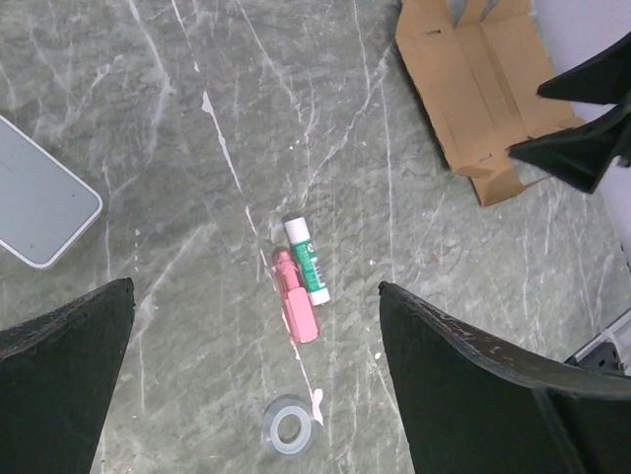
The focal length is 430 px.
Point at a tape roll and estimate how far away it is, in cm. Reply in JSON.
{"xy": [286, 407], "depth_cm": 37.9}
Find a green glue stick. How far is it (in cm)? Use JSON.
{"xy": [295, 226], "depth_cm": 39.5}
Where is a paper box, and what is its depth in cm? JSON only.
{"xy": [477, 61], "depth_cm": 58.3}
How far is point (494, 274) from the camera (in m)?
0.53
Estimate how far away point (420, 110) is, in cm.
51.7
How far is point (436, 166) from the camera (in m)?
0.51
